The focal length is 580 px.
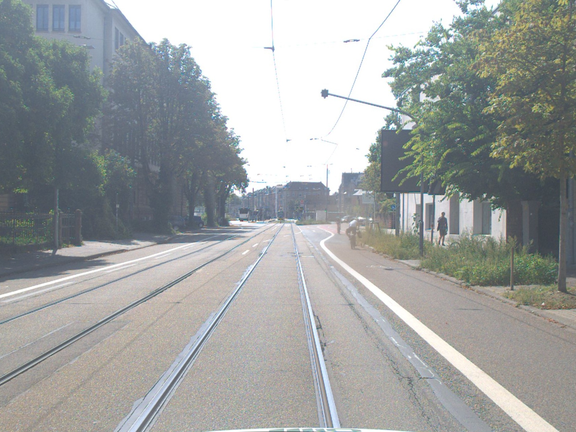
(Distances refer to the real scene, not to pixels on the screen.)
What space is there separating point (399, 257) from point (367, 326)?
1550cm

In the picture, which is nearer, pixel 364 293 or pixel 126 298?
pixel 126 298

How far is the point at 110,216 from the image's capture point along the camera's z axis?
36867mm

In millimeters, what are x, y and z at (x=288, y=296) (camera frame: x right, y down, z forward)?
(7, 1508, 11496)

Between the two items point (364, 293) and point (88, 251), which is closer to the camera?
point (364, 293)

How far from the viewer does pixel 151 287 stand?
500 inches

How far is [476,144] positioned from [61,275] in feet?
44.7

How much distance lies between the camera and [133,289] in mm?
12248

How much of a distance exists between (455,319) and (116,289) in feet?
22.6

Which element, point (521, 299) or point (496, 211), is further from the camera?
point (496, 211)

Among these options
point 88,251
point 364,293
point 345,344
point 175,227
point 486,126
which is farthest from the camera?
point 175,227

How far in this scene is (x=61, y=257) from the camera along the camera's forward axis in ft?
72.0

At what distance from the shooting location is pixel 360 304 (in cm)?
1051

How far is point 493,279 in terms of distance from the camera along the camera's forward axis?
46.0ft

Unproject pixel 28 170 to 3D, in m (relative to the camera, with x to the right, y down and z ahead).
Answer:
(-10.31, -1.73, 23.04)

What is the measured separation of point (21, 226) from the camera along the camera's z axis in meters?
27.0

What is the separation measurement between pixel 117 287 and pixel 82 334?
16.2 feet

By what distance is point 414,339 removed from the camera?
7.38m

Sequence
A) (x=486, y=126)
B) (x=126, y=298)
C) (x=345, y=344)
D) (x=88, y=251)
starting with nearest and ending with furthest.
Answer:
(x=345, y=344) → (x=126, y=298) → (x=486, y=126) → (x=88, y=251)

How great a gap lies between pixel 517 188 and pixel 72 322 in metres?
19.1

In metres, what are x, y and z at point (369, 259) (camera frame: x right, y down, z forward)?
(3.16, 1.61, 22.61)

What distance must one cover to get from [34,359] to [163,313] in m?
2.99

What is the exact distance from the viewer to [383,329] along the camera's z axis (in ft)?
26.3
